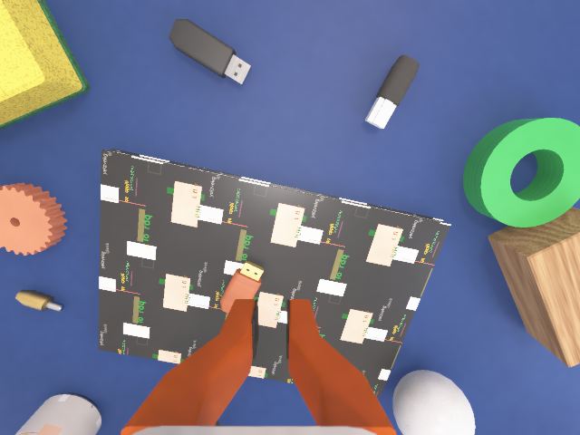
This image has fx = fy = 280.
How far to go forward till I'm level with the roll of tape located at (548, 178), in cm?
~7.0 centimeters
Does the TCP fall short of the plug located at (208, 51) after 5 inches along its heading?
no
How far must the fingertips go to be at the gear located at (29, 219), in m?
~0.183 meters
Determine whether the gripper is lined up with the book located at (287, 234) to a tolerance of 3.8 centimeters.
yes
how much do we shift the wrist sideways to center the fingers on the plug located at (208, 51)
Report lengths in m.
0.038 meters to the left
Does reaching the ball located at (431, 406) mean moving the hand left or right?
right
